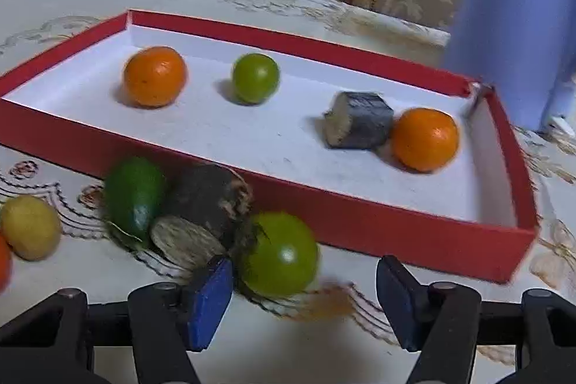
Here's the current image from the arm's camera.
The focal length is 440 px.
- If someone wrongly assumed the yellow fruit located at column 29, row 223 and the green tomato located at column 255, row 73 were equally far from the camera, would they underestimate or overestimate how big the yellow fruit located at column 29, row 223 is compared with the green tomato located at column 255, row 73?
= overestimate
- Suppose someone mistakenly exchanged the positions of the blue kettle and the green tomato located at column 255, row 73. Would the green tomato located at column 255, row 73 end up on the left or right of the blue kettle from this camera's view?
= right
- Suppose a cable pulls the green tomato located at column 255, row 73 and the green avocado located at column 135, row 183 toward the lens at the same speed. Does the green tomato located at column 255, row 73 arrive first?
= no
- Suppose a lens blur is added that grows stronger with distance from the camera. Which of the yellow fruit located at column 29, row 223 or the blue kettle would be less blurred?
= the yellow fruit
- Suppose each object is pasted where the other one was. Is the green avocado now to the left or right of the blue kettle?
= right
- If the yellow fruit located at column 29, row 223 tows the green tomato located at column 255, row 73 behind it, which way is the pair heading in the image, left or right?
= left
